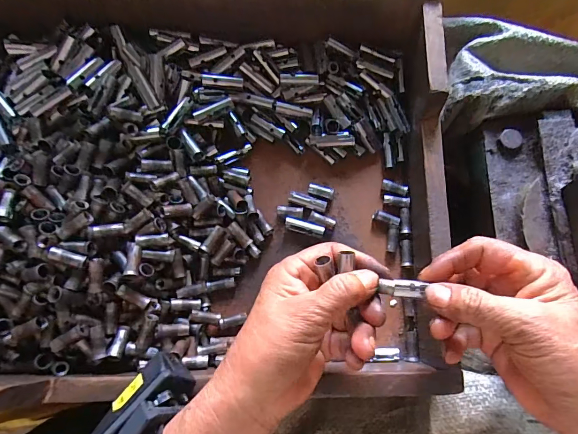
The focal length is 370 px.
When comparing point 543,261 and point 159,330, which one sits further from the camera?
point 159,330

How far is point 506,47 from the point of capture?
1.073ft

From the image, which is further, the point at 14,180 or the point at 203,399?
the point at 14,180

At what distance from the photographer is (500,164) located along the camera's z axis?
12.45 inches

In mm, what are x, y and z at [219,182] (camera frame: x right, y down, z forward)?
(-64, -32, 352)

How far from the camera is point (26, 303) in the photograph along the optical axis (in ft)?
0.955

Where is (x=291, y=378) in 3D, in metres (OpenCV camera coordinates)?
(0.002, 0.095, 0.218)

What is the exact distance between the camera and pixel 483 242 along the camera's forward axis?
22.6 cm

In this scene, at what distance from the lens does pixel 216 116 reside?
34.2 centimetres

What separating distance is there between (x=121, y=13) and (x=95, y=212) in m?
0.177

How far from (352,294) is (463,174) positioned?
0.216 meters

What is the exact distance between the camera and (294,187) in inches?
14.14

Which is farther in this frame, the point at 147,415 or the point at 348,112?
the point at 348,112

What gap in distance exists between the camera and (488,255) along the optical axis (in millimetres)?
223

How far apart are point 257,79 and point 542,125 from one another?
0.259 meters

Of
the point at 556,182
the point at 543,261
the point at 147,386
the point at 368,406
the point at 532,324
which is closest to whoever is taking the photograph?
the point at 532,324

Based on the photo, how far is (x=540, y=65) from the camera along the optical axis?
1.062 ft

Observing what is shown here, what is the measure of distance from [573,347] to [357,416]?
0.641 feet

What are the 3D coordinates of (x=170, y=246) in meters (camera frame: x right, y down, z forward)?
(-0.099, 0.025, 0.319)

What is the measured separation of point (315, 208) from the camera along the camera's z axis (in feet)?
1.129

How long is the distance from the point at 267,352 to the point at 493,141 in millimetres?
269

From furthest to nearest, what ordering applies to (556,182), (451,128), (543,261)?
1. (451,128)
2. (556,182)
3. (543,261)

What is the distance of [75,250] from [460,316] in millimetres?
276
